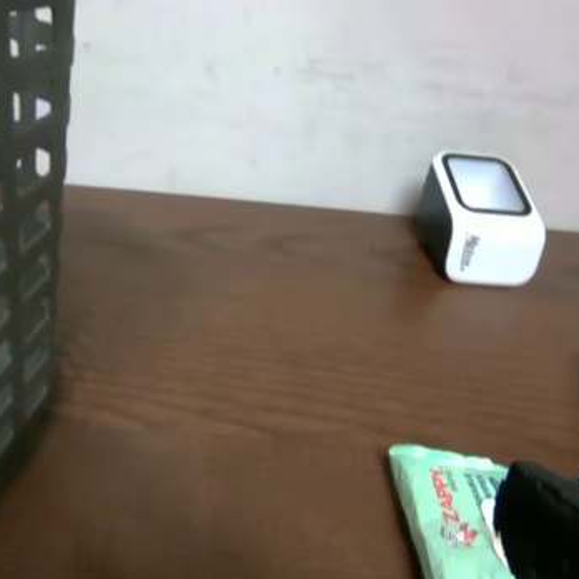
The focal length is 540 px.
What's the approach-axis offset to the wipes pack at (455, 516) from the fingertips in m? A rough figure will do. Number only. 0.12
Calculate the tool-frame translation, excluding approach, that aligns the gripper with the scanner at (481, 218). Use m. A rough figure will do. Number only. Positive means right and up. [0.22, -0.07]
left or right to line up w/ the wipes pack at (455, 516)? right
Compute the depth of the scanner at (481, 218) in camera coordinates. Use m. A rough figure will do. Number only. 0.47
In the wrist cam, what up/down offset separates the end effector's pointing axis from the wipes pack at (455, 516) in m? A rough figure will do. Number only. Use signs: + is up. -0.13
